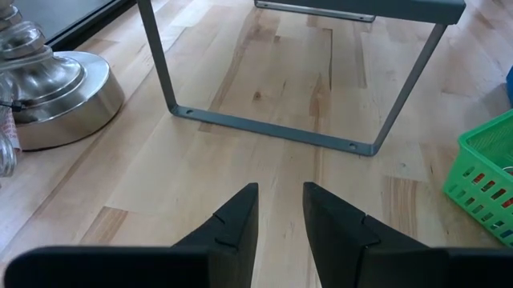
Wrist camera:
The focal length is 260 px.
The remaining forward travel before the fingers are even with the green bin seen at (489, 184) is six centimetres.
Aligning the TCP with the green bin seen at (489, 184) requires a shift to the right.
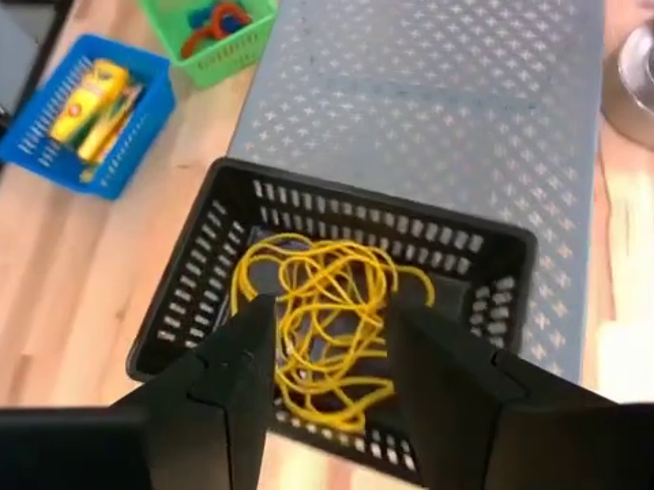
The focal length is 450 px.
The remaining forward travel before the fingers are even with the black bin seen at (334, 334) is eleven centimetres.
